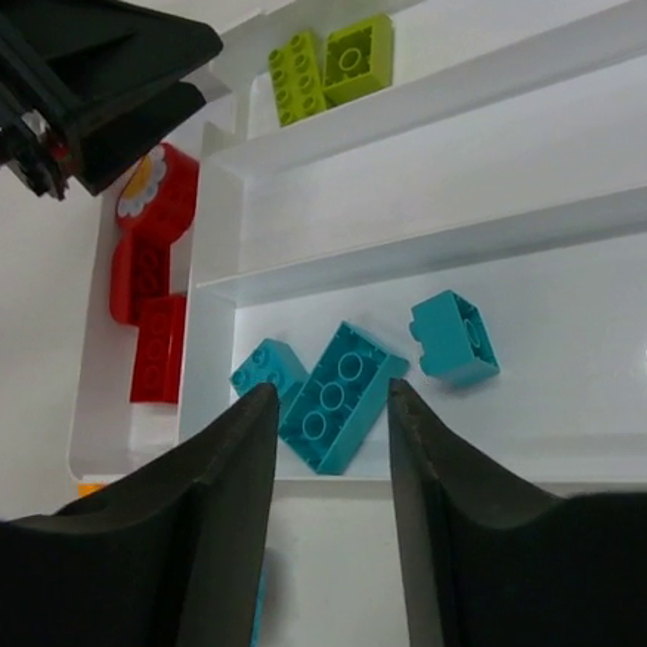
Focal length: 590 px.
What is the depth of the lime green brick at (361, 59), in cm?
32.7
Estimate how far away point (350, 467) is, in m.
0.277
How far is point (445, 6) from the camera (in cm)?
31.4
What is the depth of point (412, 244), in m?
0.260
